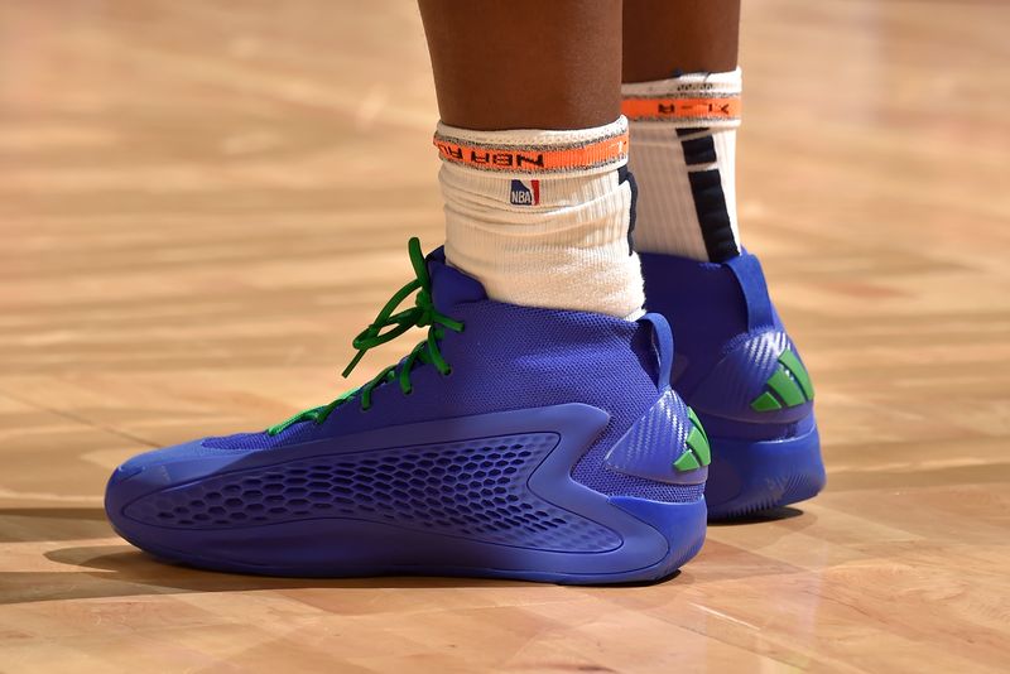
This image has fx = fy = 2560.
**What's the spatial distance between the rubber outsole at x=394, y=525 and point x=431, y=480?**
3.2 centimeters

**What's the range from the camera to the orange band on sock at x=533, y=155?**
134.6 centimeters

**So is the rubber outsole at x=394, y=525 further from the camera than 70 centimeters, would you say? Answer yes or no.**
Yes

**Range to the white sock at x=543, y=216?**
135.7 centimeters

